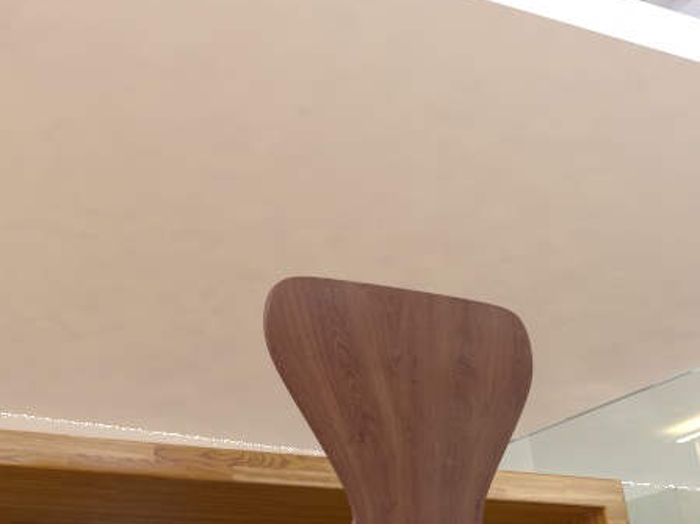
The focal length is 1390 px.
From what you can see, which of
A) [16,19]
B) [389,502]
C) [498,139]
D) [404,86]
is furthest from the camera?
[498,139]

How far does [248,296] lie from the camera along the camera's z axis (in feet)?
24.6

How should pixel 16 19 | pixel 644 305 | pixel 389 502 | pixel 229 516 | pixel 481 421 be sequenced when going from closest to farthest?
pixel 389 502 → pixel 481 421 → pixel 229 516 → pixel 16 19 → pixel 644 305

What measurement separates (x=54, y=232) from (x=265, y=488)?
4.90 m

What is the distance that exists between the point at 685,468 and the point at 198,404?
264 inches

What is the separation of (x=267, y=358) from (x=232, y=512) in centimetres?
627

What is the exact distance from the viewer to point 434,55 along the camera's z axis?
5638mm

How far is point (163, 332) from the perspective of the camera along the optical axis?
779cm

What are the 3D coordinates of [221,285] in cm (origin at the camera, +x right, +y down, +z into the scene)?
(-68, 12, 735)

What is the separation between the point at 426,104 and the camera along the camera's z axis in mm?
5955

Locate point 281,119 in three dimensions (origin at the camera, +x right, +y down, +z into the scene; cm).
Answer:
(-30, -61, 599)

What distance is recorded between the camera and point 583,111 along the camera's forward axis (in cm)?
609

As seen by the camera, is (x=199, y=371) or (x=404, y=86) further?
(x=199, y=371)

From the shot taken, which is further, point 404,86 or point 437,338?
point 404,86

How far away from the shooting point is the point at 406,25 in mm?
5444

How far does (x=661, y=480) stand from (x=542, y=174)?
431 cm

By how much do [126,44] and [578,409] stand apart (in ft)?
16.6

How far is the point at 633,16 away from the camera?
18.8ft

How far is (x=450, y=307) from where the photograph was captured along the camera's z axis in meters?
1.69

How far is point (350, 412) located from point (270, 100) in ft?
14.4

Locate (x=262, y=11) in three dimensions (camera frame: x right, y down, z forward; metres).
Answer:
(-0.33, -0.94, 5.30)

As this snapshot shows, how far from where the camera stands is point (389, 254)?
7.21 meters

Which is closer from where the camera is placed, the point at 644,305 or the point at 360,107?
the point at 360,107
